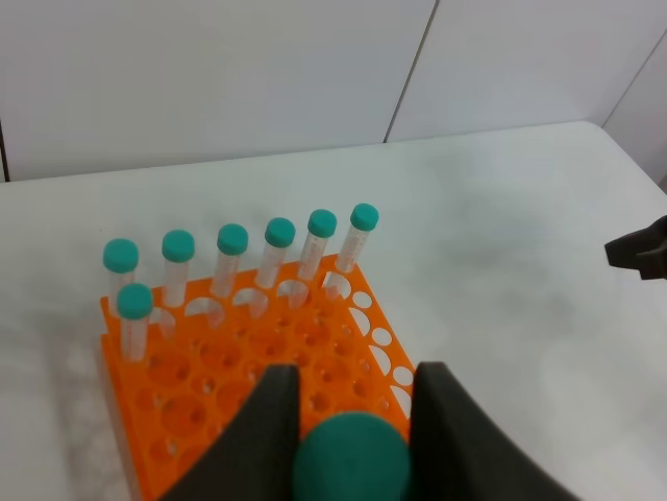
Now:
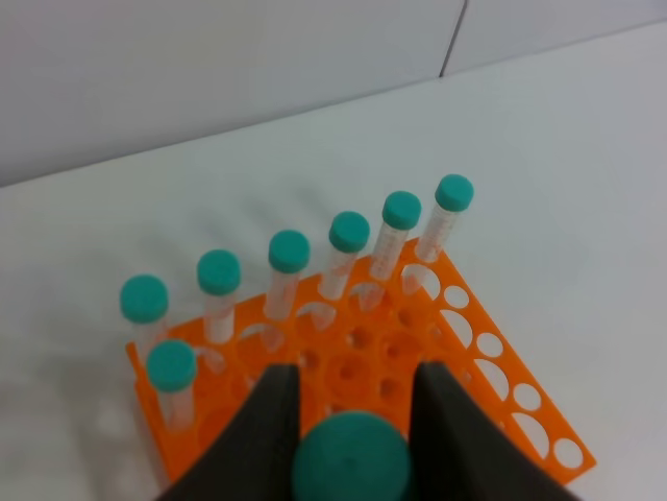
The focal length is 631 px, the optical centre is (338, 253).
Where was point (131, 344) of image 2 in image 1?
[104, 298]
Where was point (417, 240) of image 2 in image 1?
[337, 256]
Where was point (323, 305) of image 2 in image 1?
[257, 292]
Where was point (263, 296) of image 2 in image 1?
[209, 279]
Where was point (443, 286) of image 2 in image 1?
[353, 290]
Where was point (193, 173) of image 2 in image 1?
[169, 190]
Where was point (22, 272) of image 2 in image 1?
[21, 246]
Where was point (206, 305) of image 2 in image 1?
[166, 273]
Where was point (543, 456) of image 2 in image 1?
[409, 420]
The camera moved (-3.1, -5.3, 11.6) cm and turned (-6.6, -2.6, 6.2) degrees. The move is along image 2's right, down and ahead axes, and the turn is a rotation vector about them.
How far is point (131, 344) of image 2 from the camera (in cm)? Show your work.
Match in image 1: (104, 298)
Lens distortion: small
Without the rotation = (104, 298) rotated by (6.6, 2.6, -6.2) degrees = (139, 248)
Disparity in y = 248 - 344 = -96 px
Pixels from centre = 248 - 253 = -5 px
Depth = (focal length * move down - pixels from centre * move ahead) / disparity = (631 * (-5.3) - (-5) * 11.6) / (-96) = (-3344.3 - (-58)) / (-96) = -3286.3 / (-96) = 34.2 cm
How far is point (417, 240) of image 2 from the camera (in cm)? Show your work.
Match in image 1: (337, 256)
Lens distortion: small
Without the rotation = (337, 256) rotated by (6.6, 2.6, -6.2) degrees = (362, 182)
Disparity in y = 182 - 240 = -58 px
Pixels from centre = 182 - 253 = -71 px
Depth = (focal length * move down - pixels from centre * move ahead) / disparity = (631 * (-5.3) - (-71) * 11.6) / (-58) = (-3344.3 - (-823.6)) / (-58) = -2520.7 / (-58) = 43.5 cm
